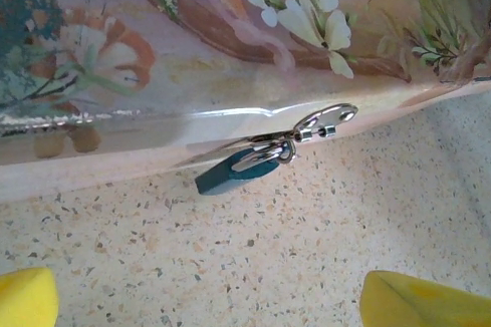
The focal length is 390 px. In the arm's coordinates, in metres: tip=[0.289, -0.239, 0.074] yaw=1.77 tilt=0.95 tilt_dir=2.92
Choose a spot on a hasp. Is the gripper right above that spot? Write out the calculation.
Hasp: at (318, 122)
Going straight down, the gripper lands at: (123, 291)
Gap right in the image ≈ 0.028 m
Gap up in the image ≈ 0.045 m
Image right, in the arm's axes = (cos(yaw), sin(yaw)) = (cos(1.77), sin(1.77)) = (-0.198, 0.980)
Image up, in the arm's axes = (-sin(yaw), cos(yaw)) = (-0.980, -0.198)
Move = gap right × image right + gap up × image up = 0.028 × (-0.198, 0.980) + 0.045 × (-0.980, -0.198) = (-0.050, 0.019) m
New position = tip + move = (0.289, -0.239) + (-0.050, 0.019) = (0.239, -0.220) m
Distance to move = √((-0.050)² + 0.019²) = 0.053 m
Lined up (within 0.02 m)? 0.053 ≥ 0.02, so no
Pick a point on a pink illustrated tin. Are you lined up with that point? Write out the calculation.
Pink illustrated tin: at (183, 27)
Going straight down, the gripper lands at: (123, 291)
Gap right in the image ≈ -0.020 m (measured in the arm's xy plane; from this camera angle, the point appears right of the landing spot)
Gap up in the image ≈ 0.054 m
Image right, in the arm's axes = (cos(yaw), sin(yaw)) = (cos(1.77), sin(1.77)) = (-0.198, 0.980)
Image up, in the arm's axes = (-sin(yaw), cos(yaw)) = (-0.980, -0.198)
Move = gap right × image right + gap up × image up = -0.020 × (-0.198, 0.980) + 0.054 × (-0.980, -0.198) = (-0.049, -0.030) m
New position = tip + move = (0.289, -0.239) + (-0.049, -0.030) = (0.240, -0.269) m
Distance to move = √((-0.049)² + (-0.030)²) = 0.057 m
Lined up (within 0.02 m)? 0.057 ≥ 0.02, so no
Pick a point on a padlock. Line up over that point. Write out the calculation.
Padlock: at (235, 177)
Going straight down, the gripper lands at: (123, 291)
Gap right in the image ≈ 0.023 m
Gap up in the image ≈ 0.038 m
Image right, in the arm's axes = (cos(yaw), sin(yaw)) = (cos(1.77), sin(1.77)) = (-0.198, 0.980)
Image up, in the arm's axes = (-sin(yaw), cos(yaw)) = (-0.980, -0.198)
Move = gap right × image right + gap up × image up = 0.023 × (-0.198, 0.980) + 0.038 × (-0.980, -0.198) = (-0.042, 0.015) m
New position = tip + move = (0.289, -0.239) + (-0.042, 0.015) = (0.247, -0.224) m
Distance to move = √((-0.042)² + 0.015²) = 0.045 m
Lined up before moving (within 0.02 m)? 0.045 ≥ 0.02, so no
